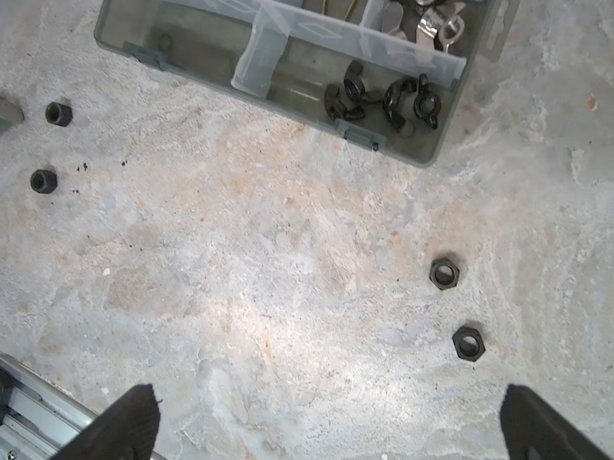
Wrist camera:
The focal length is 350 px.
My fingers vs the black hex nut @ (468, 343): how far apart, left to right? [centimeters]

11.2 centimeters to the right, roughly.

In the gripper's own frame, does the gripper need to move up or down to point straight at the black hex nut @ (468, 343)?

Shift down.

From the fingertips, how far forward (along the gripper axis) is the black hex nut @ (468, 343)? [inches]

Around 5.4 inches to go.

